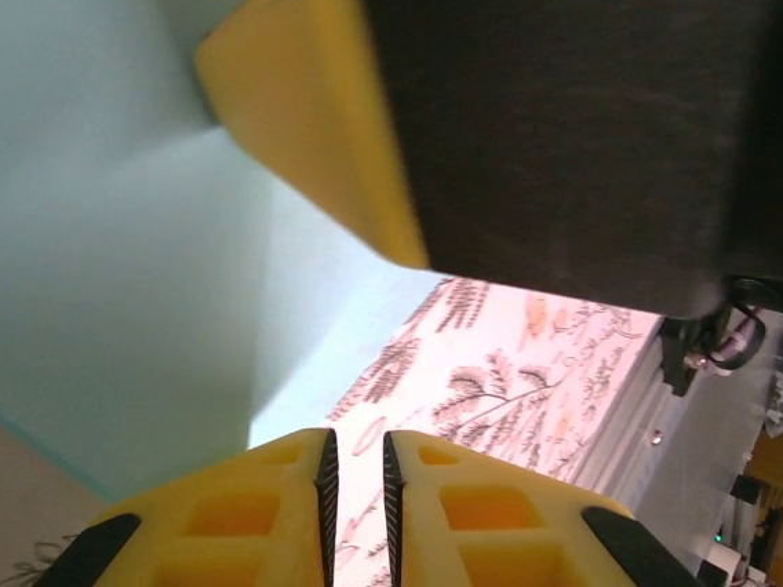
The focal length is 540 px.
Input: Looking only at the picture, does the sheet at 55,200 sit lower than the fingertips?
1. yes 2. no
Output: 2
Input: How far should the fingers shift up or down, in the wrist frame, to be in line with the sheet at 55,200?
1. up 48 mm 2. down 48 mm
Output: 1
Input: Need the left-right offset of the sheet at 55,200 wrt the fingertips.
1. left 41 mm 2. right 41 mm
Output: 1
